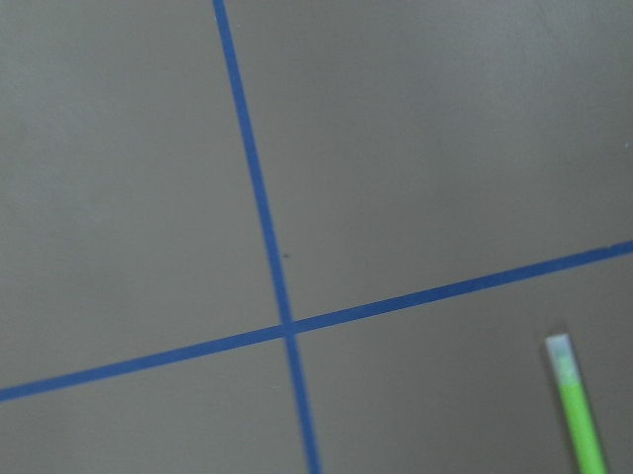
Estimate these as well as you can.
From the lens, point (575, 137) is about 39.2 centimetres away.
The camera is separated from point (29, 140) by 40.7 centimetres.
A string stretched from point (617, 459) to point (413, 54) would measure 37.0 centimetres.
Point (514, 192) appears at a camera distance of 38.7 centimetres.
